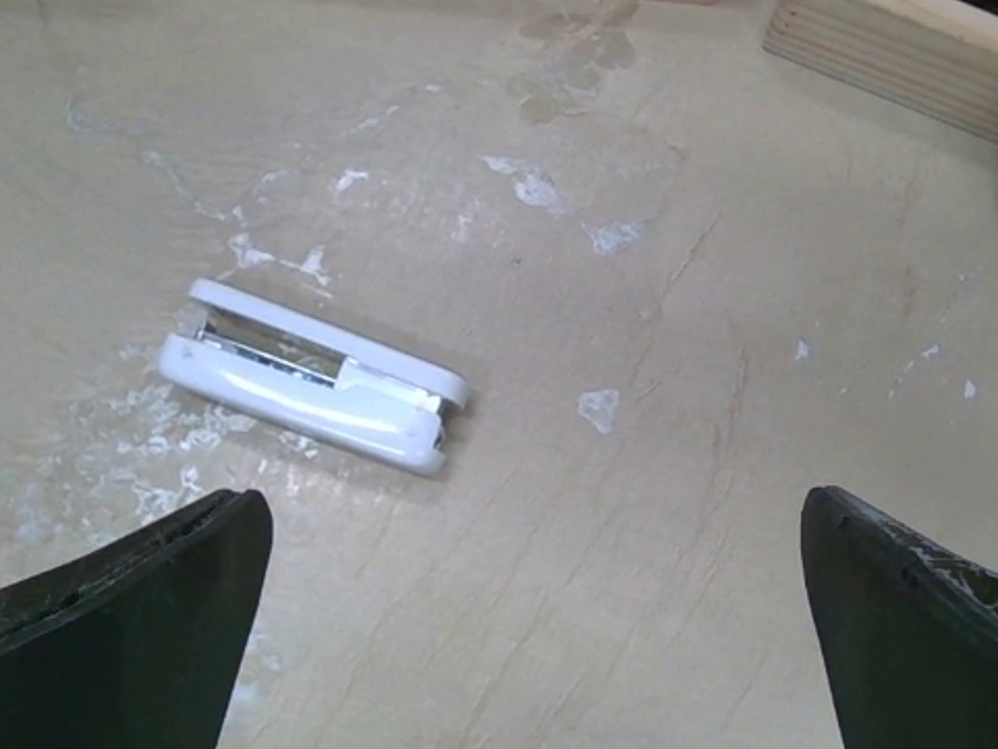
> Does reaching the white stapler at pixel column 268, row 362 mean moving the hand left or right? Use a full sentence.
Measured against the claw, the white stapler at pixel column 268, row 362 lies left.
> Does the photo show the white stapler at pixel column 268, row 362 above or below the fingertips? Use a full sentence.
The white stapler at pixel column 268, row 362 appears above the fingertips in the photo.
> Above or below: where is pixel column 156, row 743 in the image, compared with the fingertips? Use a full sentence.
In the image, pixel column 156, row 743 is below the fingertips.
